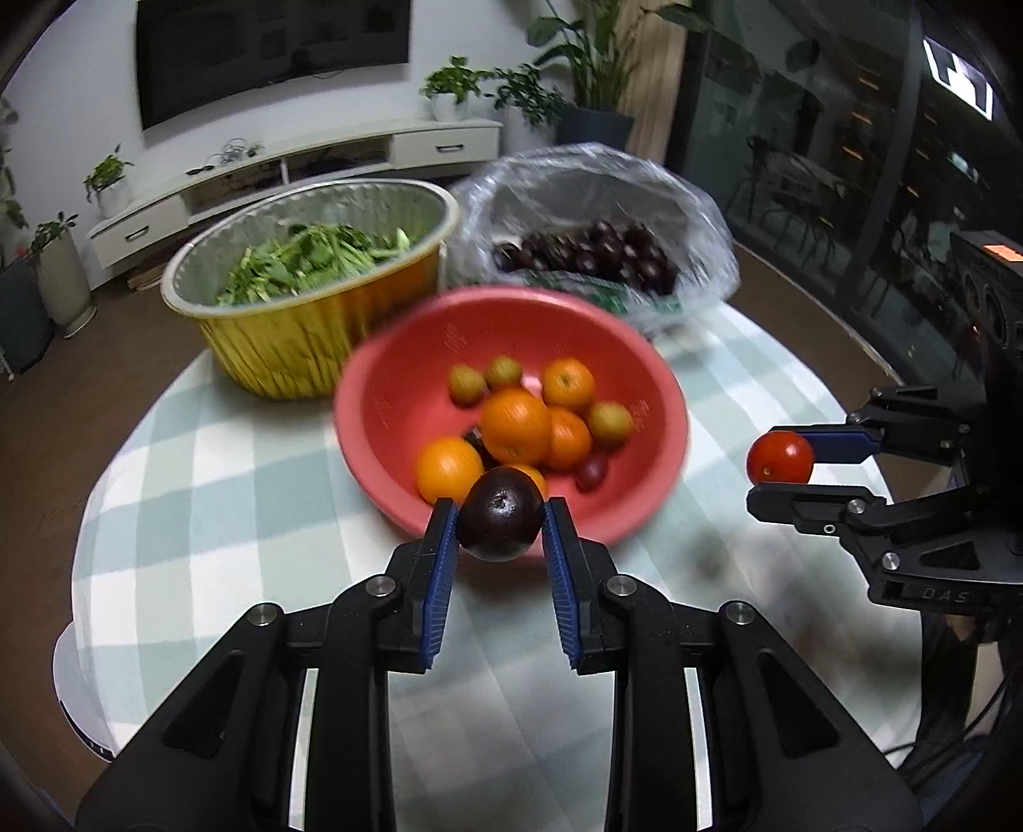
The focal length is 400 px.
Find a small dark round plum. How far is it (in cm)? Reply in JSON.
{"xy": [591, 472], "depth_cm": 22.8}
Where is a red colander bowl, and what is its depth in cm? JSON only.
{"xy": [392, 406], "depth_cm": 23.8}
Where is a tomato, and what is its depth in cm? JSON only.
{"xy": [779, 457], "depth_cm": 13.3}
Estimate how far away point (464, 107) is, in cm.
145.6
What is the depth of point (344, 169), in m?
1.446
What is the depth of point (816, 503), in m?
0.114
